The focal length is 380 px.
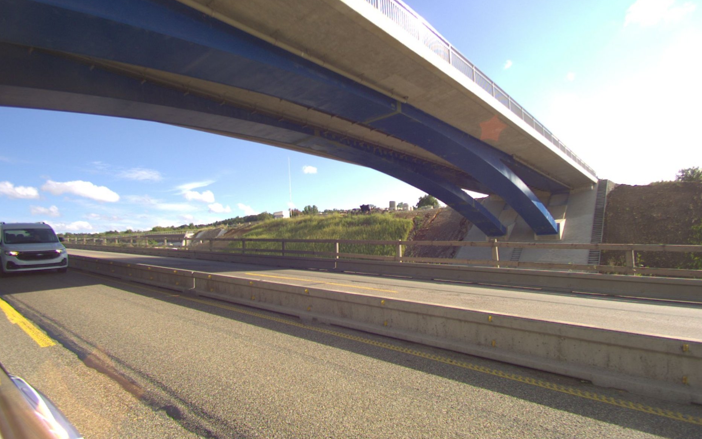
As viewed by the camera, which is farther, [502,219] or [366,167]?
[502,219]

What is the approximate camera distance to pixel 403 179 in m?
28.9

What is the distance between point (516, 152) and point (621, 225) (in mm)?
17791

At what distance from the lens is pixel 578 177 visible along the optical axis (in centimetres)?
3984

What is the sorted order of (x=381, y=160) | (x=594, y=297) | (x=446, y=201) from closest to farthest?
1. (x=594, y=297)
2. (x=381, y=160)
3. (x=446, y=201)

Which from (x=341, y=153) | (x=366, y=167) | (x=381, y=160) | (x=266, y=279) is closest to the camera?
(x=266, y=279)

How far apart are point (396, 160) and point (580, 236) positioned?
77.3ft

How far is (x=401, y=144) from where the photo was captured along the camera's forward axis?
2371 cm

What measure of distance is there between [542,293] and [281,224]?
237 feet

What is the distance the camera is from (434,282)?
11642 mm

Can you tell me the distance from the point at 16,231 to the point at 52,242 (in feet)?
3.97

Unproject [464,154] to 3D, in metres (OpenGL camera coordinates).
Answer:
(6.97, 3.83, -23.21)

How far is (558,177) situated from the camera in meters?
38.1

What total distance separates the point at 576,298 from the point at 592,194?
40627mm

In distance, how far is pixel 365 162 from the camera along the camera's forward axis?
25039 mm

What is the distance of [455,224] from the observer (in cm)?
4911

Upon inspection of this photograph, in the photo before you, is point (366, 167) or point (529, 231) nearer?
point (366, 167)

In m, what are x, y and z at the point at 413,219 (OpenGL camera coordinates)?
(9.23, 0.03, -55.74)

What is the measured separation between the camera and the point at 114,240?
114 feet

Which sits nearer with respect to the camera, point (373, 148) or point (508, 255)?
point (373, 148)

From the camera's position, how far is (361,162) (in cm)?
2517

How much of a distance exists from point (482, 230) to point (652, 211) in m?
15.6

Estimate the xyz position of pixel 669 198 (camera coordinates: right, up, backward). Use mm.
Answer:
(31344, 1975, -37657)
